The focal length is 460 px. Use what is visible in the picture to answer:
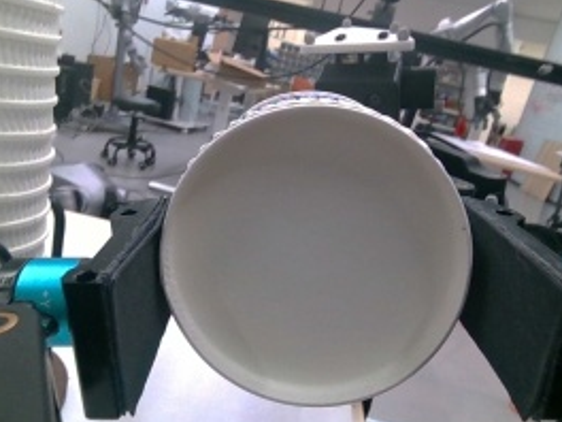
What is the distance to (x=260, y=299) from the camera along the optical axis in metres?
0.083

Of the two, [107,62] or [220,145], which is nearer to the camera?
[220,145]

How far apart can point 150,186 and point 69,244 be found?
232.6cm

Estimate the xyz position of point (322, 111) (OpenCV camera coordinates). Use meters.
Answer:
(0.007, -0.017, 0.083)

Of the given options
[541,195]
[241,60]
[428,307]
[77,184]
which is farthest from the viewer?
[541,195]

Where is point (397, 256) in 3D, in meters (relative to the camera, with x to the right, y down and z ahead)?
(0.021, 0.008, 0.084)

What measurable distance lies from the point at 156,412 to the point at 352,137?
0.279 meters

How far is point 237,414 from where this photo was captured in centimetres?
31.7

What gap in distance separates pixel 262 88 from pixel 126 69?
1.849 meters

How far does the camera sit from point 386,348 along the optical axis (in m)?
0.082

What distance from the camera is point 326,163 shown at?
0.085 metres

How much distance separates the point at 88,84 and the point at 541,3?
4.247 m

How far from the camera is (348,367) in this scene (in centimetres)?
8.3

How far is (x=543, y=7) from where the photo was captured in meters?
4.524

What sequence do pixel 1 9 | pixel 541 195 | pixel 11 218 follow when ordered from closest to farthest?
pixel 1 9
pixel 11 218
pixel 541 195

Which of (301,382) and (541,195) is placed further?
(541,195)

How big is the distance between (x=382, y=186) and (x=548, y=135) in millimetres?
4314

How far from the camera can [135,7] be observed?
376.9 centimetres

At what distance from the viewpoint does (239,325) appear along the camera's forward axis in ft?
0.273

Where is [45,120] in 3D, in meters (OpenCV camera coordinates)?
(-0.118, -0.045, 0.229)

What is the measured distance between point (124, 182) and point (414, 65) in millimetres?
2754

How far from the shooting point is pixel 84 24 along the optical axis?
392.3cm

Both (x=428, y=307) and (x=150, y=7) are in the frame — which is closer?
(x=428, y=307)
